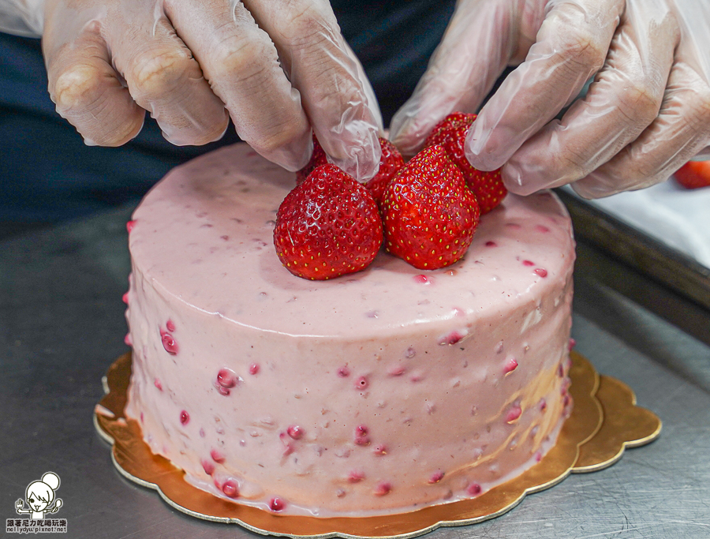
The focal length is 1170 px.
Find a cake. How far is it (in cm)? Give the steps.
Pixel: (343, 353)
Opposite edges: (128, 321), (567, 384)
Size in the image = √((567 − 128)² + (384 − 321)²) = 443 px
True size ≈ 16.1 cm
Distance from the camera = focal length × true size ÷ size in the image = 1170 × 16.1 ÷ 443 = 42.5 cm
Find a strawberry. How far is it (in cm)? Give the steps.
Pixel: (428, 211)
Opposite edges: (428, 268), (430, 147)
Size in the image = √((430 − 428)² + (268 − 147)²) = 121 px
True size ≈ 4.4 cm
Distance from the camera = focal length × true size ÷ size in the image = 1170 × 4.4 ÷ 121 = 42.5 cm
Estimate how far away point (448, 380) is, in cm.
41.3
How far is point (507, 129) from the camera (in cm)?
43.2
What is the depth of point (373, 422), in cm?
41.2
